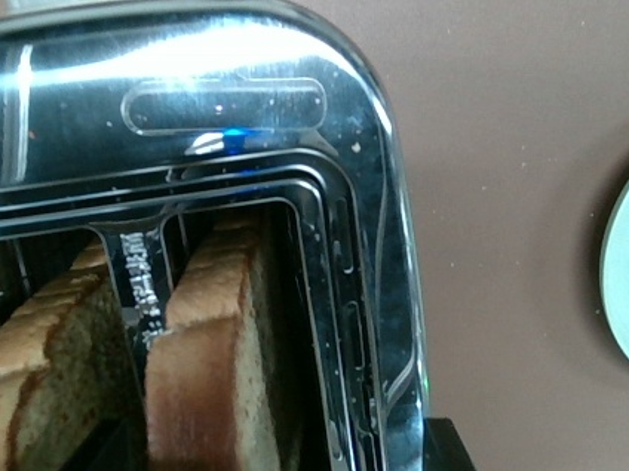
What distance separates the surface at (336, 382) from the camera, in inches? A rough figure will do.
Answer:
About 7 in.
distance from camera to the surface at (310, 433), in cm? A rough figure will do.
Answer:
About 19 cm.
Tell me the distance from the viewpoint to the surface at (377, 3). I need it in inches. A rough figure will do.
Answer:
About 12 in.
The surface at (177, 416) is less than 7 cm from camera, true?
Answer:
No.
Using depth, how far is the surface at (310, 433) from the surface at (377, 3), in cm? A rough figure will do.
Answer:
About 23 cm.
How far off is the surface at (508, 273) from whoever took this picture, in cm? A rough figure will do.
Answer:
About 37 cm.
